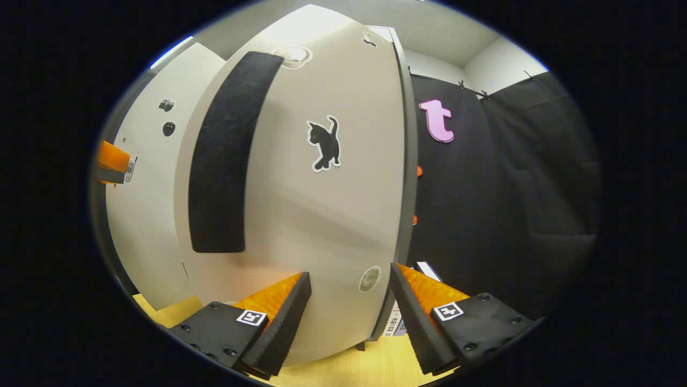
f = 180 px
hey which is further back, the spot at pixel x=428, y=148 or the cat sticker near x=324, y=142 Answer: Probably the spot at pixel x=428, y=148.
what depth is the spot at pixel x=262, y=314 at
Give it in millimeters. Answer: The spot at pixel x=262, y=314 sits about 62 mm away.
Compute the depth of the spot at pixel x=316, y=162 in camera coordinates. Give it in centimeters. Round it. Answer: I'd estimate 13 cm.
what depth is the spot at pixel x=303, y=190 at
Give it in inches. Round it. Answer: Around 5 in.
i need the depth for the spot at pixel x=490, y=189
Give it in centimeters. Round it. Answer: Roughly 59 cm.
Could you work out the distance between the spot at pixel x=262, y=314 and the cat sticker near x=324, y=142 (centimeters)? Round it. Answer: Estimated: 15 cm.
